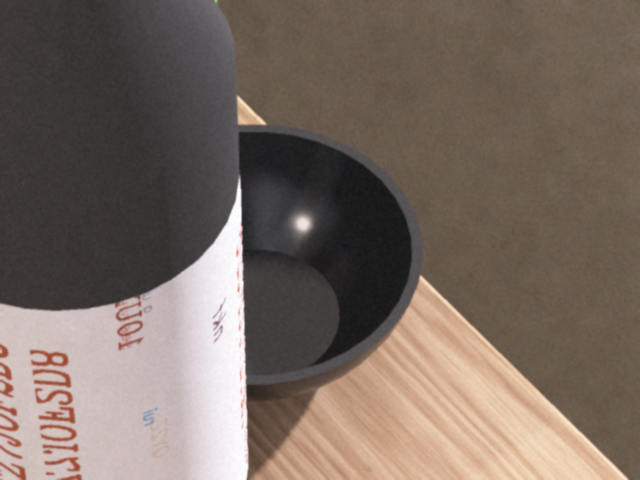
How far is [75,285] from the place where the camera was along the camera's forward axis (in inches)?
21.04

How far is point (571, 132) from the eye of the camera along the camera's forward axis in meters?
1.238

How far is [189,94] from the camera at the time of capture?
1.703 ft

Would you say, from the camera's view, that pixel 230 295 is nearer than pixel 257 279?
Yes

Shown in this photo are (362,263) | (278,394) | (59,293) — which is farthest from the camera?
(362,263)

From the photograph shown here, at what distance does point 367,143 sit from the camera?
142.7 cm

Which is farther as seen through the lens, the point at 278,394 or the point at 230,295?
the point at 278,394

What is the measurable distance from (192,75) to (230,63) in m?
0.017

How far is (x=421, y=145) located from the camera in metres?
1.374

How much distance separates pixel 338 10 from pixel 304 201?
2.129 feet

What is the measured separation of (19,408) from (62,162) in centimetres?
8.1

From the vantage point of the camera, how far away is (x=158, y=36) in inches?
20.07

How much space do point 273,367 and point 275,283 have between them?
0.030 m

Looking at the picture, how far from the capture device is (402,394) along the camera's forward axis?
714 millimetres

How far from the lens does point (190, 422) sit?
58.9 centimetres

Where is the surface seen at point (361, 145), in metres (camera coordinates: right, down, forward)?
(0.023, -0.053, 1.434)

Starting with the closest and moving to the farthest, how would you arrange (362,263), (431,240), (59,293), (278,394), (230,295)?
(59,293) → (230,295) → (278,394) → (362,263) → (431,240)

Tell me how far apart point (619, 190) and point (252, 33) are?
1.076 feet

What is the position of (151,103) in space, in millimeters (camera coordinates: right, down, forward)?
(-34, -27, 512)

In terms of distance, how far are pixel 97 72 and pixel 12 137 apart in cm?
2.2

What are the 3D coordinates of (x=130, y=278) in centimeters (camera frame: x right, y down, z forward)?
(-4.0, 0.8, 53.8)

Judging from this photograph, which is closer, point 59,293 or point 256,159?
point 59,293

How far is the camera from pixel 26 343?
1.804 ft
